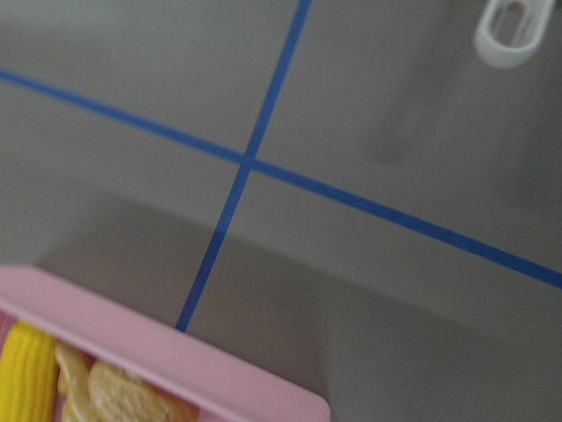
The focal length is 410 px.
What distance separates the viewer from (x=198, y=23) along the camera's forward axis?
0.355 m

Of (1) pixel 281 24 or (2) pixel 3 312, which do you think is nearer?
(1) pixel 281 24

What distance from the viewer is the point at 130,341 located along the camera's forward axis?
0.940 feet

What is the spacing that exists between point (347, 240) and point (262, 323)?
0.095 m

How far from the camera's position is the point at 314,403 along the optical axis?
30.1 cm

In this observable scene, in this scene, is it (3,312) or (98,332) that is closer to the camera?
(98,332)

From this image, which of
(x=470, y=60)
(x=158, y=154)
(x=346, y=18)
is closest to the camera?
(x=470, y=60)

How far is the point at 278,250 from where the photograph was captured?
328 millimetres

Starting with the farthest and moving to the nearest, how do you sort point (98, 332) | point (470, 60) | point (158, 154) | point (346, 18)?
point (158, 154), point (346, 18), point (470, 60), point (98, 332)

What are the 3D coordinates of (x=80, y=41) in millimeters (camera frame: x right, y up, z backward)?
(-187, 160, -379)

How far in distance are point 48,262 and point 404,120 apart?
1.089 feet

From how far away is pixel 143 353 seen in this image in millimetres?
273

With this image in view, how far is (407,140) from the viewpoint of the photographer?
0.312 m

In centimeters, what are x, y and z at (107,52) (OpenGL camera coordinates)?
(-15.9, 14.7, -37.2)

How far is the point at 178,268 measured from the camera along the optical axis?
0.344 m

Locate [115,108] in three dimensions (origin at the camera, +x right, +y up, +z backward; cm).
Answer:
(-14.9, 9.4, -36.7)

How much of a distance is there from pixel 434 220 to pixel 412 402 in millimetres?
135

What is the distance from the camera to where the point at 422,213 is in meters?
0.307

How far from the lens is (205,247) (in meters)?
0.341

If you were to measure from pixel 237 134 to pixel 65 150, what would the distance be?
165 millimetres

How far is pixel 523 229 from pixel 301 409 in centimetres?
20.2

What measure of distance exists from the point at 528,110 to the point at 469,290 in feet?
0.451
